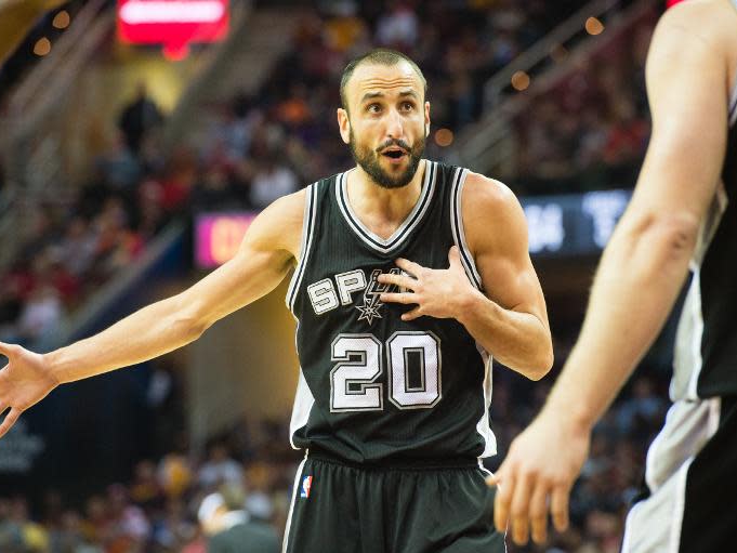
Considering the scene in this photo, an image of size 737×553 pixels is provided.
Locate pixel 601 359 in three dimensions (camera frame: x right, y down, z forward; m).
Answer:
(0.48, 0.17, 2.63)

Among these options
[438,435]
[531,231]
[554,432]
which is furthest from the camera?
[531,231]

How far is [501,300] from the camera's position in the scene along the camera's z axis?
484 centimetres

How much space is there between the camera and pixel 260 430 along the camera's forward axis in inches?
640

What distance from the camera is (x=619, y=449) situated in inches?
524

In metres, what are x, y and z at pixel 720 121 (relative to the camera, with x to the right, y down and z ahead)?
(0.76, -0.33, 2.74)

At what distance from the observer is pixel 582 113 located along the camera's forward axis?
16.4 meters

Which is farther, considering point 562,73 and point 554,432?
point 562,73

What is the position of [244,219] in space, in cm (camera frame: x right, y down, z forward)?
(-160, -74, 1637)

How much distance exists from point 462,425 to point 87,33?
58.8ft

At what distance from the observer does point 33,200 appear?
19.4m

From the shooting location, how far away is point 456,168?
5.09m

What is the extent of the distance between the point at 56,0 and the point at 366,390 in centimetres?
215

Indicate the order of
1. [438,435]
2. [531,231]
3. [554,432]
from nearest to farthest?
[554,432] < [438,435] < [531,231]

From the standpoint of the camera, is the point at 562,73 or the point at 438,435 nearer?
the point at 438,435

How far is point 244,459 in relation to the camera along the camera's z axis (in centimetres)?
1581

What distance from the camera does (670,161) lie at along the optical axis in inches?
106

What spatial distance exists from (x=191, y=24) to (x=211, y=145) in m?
3.30

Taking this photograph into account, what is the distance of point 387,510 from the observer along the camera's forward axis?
4.67 meters

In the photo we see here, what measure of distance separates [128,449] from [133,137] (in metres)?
5.28

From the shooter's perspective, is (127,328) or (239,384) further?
(239,384)

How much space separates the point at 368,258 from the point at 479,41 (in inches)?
555

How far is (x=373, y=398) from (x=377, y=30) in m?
15.7
